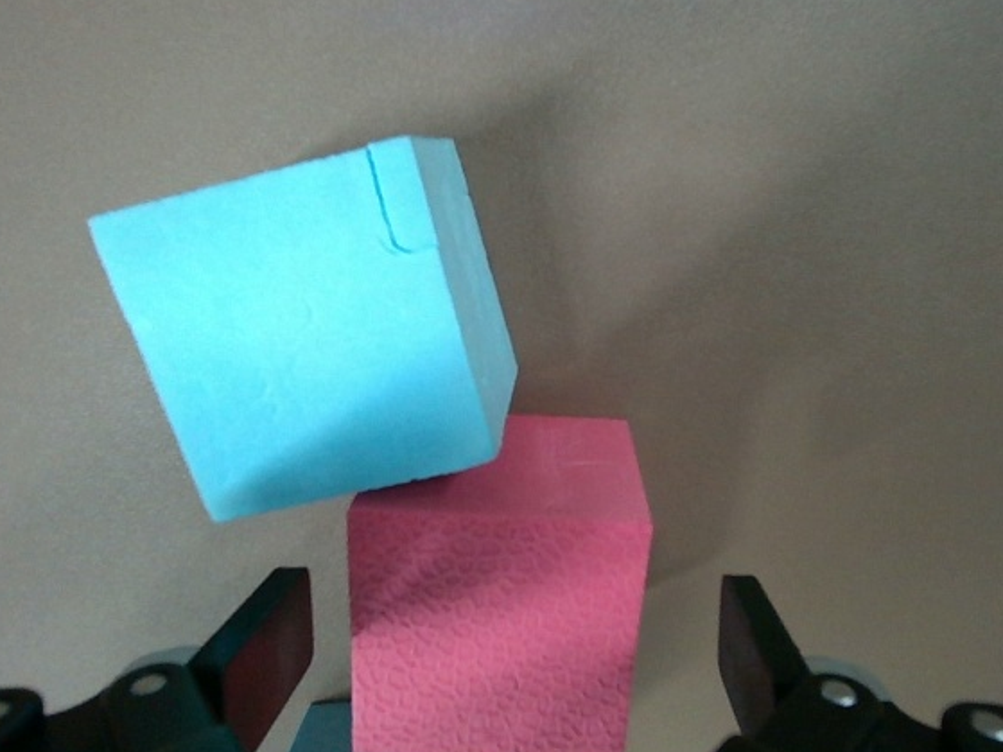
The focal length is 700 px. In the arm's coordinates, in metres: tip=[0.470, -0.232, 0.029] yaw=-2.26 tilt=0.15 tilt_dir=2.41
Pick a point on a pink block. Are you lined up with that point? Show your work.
Pink block: at (497, 593)
Going straight down, the gripper lands at: (516, 609)
Offset right in the image ≈ -0.002 m
Offset up in the image ≈ 0.019 m
Image right, in the arm's axes = (cos(yaw), sin(yaw)) = (cos(-2.26), sin(-2.26)) = (-0.636, -0.772)
Image up, in the arm's axes = (-sin(yaw), cos(yaw)) = (0.772, -0.636)
Move = offset right · image right + offset up · image up = -0.002 · (-0.636, -0.772) + 0.019 · (0.772, -0.636) = (0.016, -0.011) m
New position = tip + move = (0.470, -0.232) + (0.016, -0.011) = (0.486, -0.243) m
Length of the move = √(0.016² + (-0.011)²) = 0.019 m
Lined up (within 0.02 m)? 0.019 < 0.02, so yes
